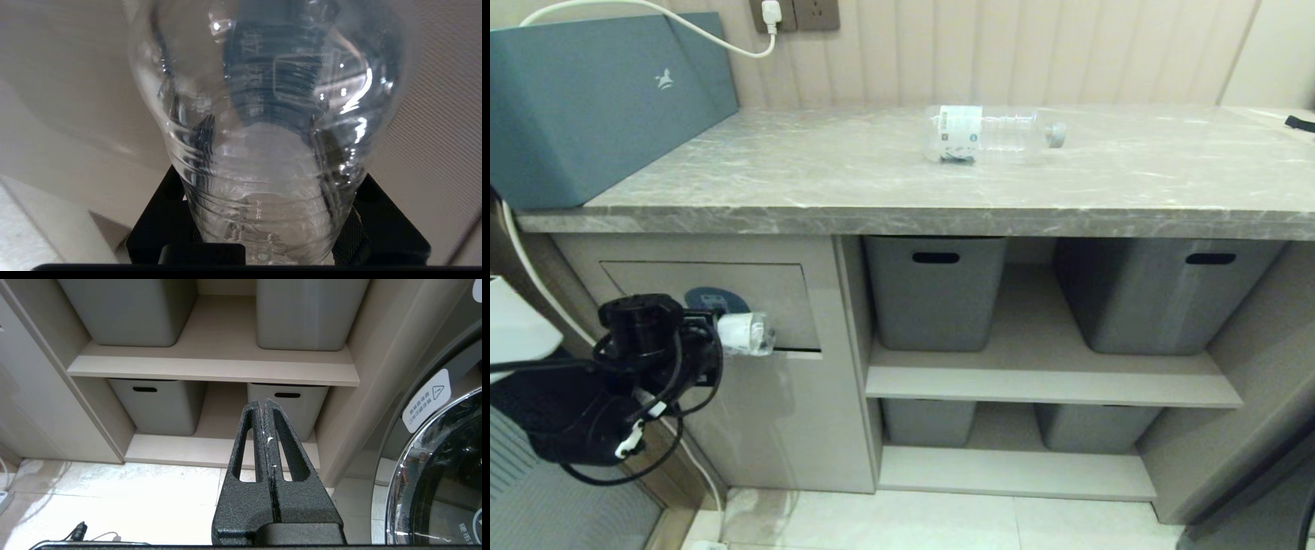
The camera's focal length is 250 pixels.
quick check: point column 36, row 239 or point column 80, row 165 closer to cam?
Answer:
Point column 80, row 165, by the look of it.
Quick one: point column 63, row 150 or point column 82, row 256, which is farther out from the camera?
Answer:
I think point column 82, row 256.
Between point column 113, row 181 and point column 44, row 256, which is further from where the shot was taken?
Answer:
The farther one is point column 44, row 256.
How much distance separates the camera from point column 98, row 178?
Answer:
Close to 24.0 cm.
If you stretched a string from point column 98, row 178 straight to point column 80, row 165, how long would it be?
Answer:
approx 2.3 cm
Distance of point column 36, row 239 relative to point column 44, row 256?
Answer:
Estimated: 6.6 cm.
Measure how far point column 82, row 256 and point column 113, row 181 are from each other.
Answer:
Close to 68.5 cm.
